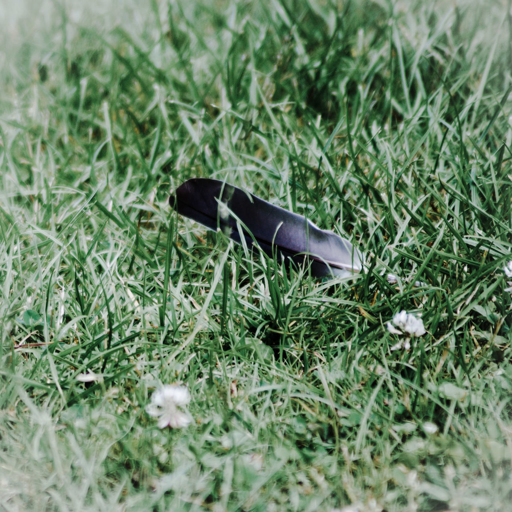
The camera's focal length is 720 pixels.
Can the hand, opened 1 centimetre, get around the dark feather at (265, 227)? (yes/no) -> no
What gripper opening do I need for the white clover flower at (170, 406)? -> That'd be about 1.8 centimetres.
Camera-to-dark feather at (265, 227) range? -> Somewhere near 37.6 centimetres.
